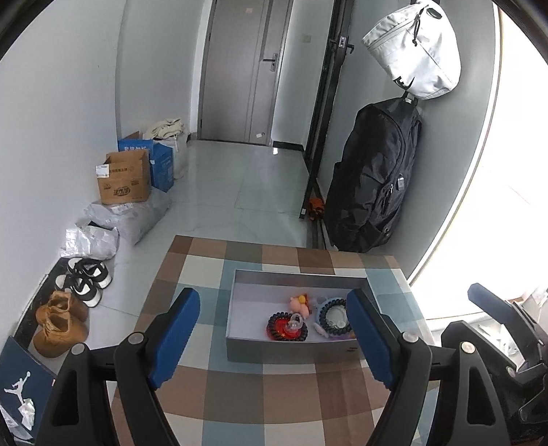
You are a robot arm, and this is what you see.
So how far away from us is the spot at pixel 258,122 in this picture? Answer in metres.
Around 2.324 m.
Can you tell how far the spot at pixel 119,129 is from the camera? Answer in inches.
Its depth is about 40.5 in.
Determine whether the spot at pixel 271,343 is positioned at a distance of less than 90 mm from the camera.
no
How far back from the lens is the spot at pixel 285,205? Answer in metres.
Close to 1.404 m.
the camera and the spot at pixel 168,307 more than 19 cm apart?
yes
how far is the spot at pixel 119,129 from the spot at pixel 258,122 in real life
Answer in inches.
roughly 62.8 in
